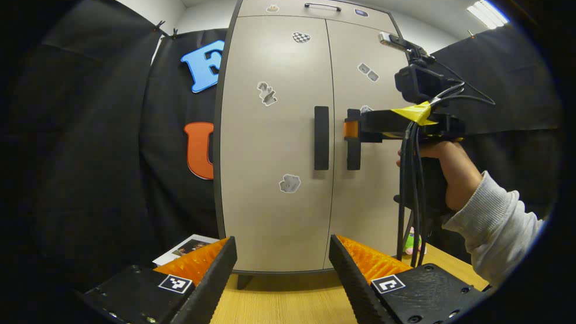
Q1. Say the depth of the spot at (238, 156). (in metres) Leave out the unit.
A1. 0.377

Q2. distance from camera to the spot at (341, 246), in metres? Leave out the unit.
A2. 0.124

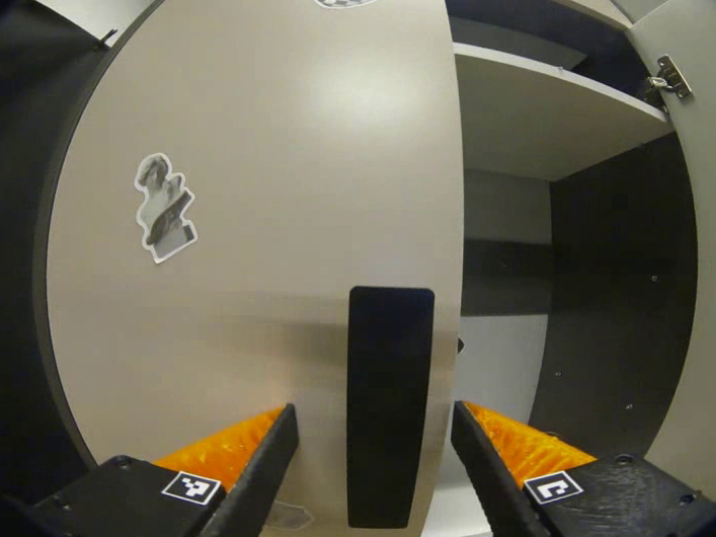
Q3. Say the depth of the spot at (147, 271). (in metres) Leave out the unit.
A3. 0.135

Q4. distance from camera to the spot at (267, 284), in metres? Leave out the unit.
A4. 0.135

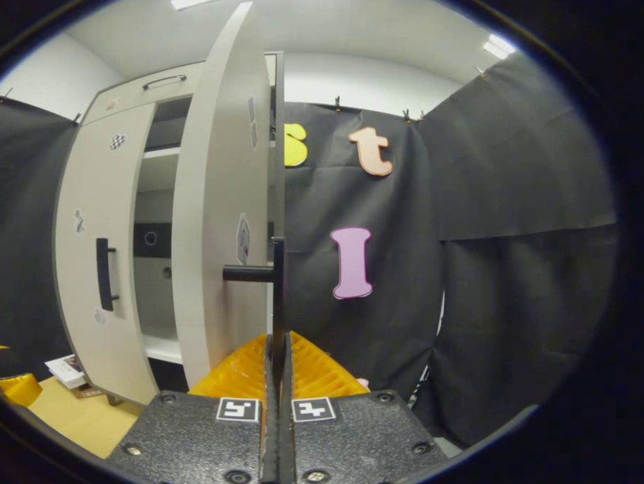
Q5. Say the depth of the spot at (145, 225). (in metres) Leave out the unit.
A5. 0.560

Q6. distance from camera to the spot at (328, 111), in metres? Leave out the unit.
A6. 0.966

